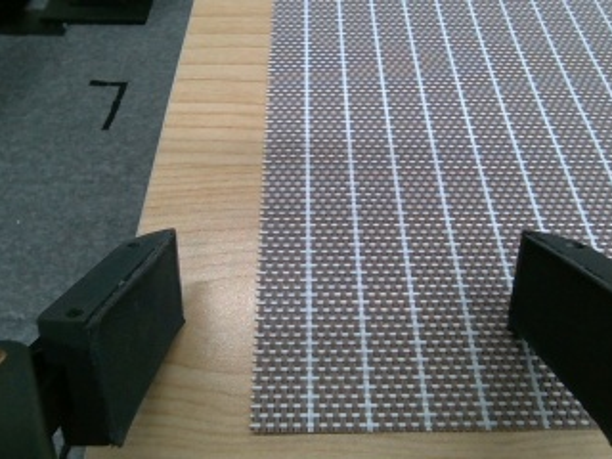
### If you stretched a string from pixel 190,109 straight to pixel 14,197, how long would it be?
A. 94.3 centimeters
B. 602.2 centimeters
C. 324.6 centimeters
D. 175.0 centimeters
A

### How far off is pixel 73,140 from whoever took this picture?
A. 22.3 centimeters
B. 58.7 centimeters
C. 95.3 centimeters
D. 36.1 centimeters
C

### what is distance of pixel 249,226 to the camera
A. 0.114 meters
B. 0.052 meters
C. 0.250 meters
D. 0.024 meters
A

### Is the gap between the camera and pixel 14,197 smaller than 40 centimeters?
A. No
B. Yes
A

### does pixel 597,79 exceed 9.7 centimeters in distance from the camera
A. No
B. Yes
B

